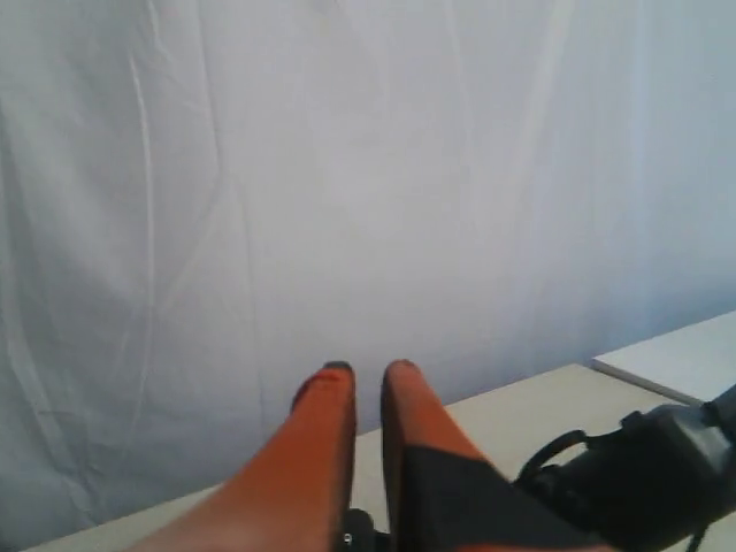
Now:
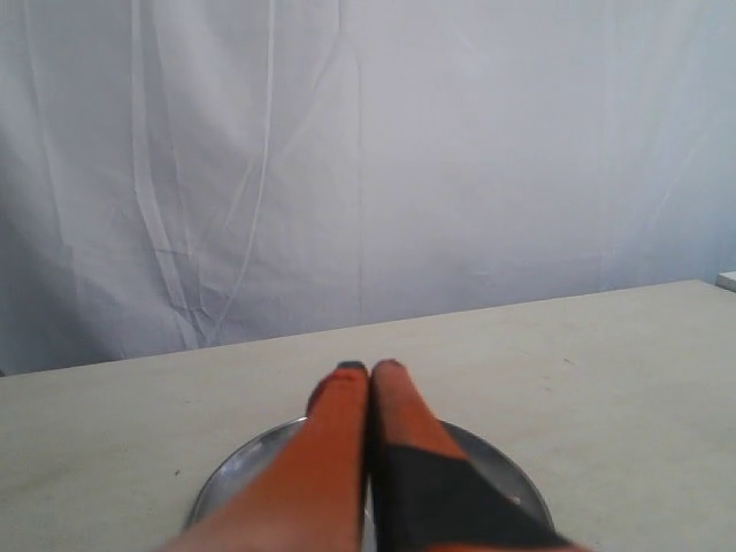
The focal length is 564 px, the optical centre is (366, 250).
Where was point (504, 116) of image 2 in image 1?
[389, 233]
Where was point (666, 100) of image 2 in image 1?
[530, 202]
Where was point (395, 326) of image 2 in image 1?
hidden
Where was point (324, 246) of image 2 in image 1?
[223, 379]
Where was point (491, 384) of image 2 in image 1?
hidden
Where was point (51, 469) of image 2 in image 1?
out of view
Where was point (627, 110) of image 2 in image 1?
[498, 215]
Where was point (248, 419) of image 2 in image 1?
out of view
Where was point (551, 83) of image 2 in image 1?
[428, 199]
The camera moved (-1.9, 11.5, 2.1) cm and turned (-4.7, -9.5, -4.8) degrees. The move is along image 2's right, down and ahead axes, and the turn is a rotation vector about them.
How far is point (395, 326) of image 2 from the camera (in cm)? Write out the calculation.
Same point in image 1: hidden, so can't triangulate
Depth by eye ≈ 79.2 cm
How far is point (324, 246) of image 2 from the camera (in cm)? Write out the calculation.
Same point in image 1: (223, 379)
Lens distortion: small
With the camera's turn undone = (223, 379) rotated by (4.7, 9.5, 4.8) degrees = (313, 320)
Shift in y = 320 - 246 = 74 px
Pixels from centre = 320 - 250 = 70 px
Depth = (focal length · move down - pixels from centre · move ahead) / shift = (564 · 11.5 - 70 · 2.1) / 74 = (6486 - 147) / 74 = 6339 / 74 = 85.7 cm
